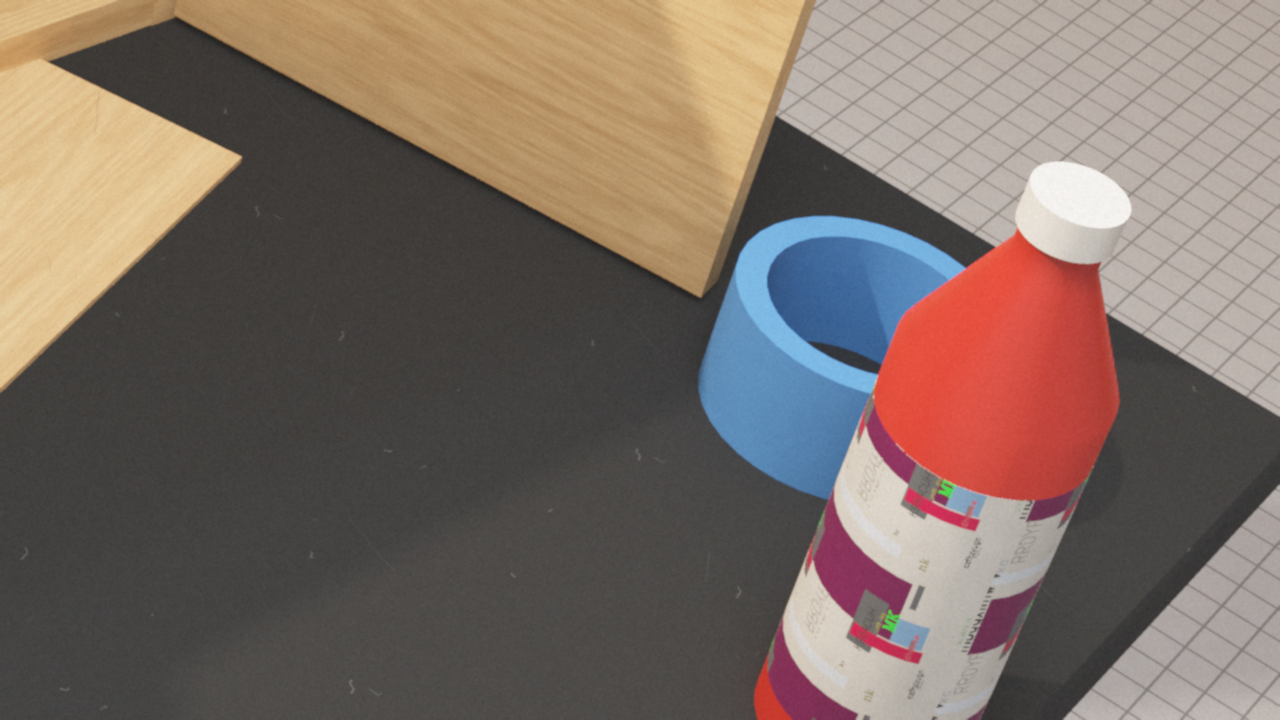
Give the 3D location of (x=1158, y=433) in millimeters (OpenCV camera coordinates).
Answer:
(187, 27, 1339)

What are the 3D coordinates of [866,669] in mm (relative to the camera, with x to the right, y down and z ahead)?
(68, 93, 1120)

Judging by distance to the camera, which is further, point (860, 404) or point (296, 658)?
point (860, 404)

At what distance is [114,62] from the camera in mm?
1346

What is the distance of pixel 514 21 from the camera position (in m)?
1.305

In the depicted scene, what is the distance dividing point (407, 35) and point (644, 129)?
0.096 m

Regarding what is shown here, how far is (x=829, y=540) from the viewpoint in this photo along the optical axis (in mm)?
1118

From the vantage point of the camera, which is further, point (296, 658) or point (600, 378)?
point (600, 378)

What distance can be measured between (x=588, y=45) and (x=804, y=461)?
6.59 inches

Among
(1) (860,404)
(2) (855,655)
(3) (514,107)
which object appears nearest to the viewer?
(2) (855,655)

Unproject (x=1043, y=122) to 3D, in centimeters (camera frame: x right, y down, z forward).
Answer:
(35.1, -20.7, 322.4)

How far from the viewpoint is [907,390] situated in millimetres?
1072

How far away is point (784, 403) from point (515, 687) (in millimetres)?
157

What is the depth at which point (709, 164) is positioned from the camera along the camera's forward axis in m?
1.295

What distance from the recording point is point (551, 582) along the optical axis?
1.189 meters

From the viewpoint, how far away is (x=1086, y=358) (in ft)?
3.486

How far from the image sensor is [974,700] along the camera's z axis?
1.136 m

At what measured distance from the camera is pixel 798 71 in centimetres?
318.3

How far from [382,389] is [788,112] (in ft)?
6.272

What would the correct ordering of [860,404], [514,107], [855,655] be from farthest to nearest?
1. [514,107]
2. [860,404]
3. [855,655]

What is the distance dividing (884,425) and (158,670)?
230 mm

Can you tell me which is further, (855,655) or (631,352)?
(631,352)

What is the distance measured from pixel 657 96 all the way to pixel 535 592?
0.202 meters
